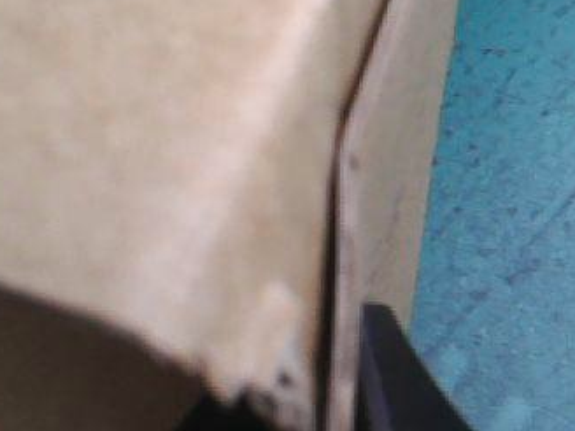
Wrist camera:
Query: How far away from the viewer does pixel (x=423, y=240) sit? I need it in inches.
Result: 11in
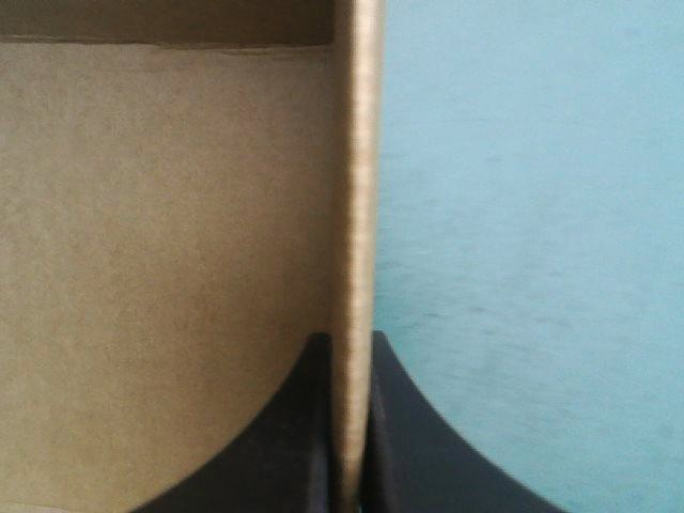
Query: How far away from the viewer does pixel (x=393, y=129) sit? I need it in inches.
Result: 10in
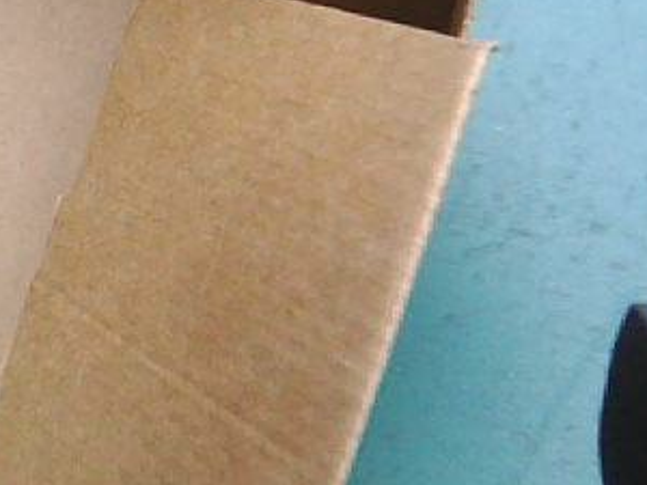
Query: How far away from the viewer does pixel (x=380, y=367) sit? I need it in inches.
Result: 8in
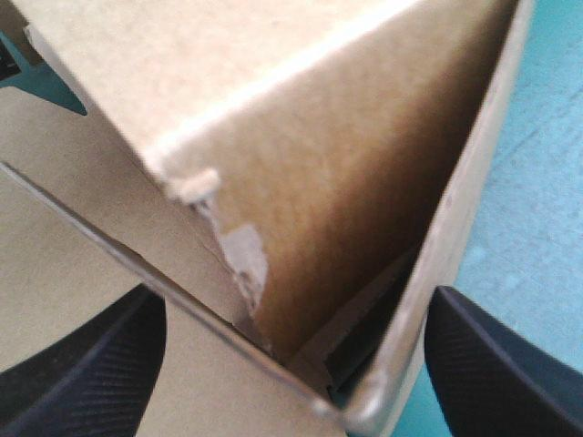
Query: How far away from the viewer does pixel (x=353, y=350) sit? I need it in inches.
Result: 9in
